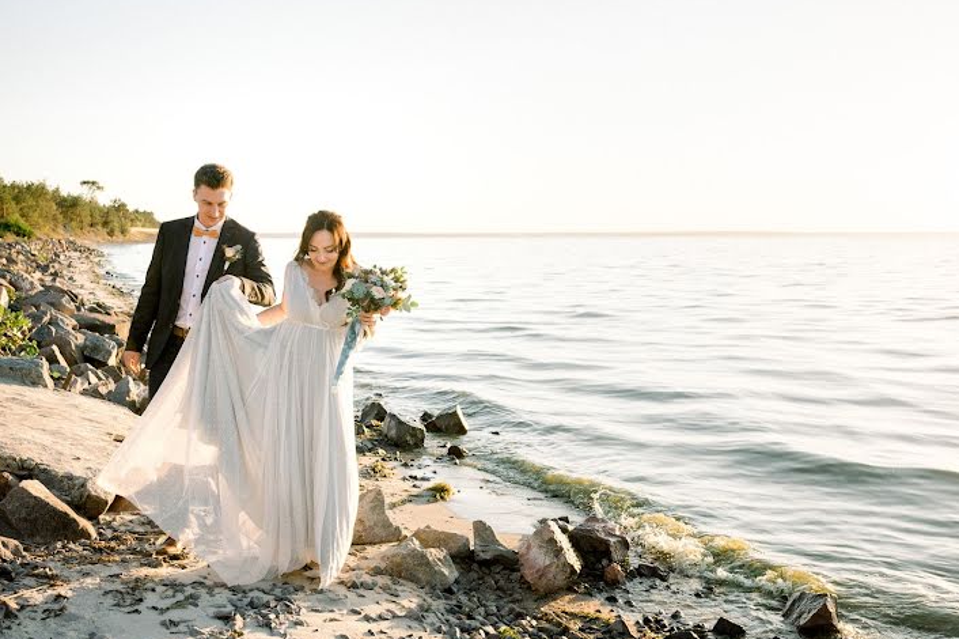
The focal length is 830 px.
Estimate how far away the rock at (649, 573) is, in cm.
814.8
